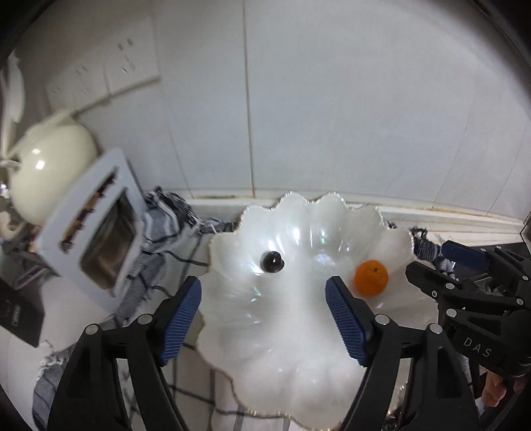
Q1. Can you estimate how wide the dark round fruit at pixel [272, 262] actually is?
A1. I'd say 3.0 cm.

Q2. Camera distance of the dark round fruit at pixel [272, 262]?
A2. Maybe 25.4 cm.

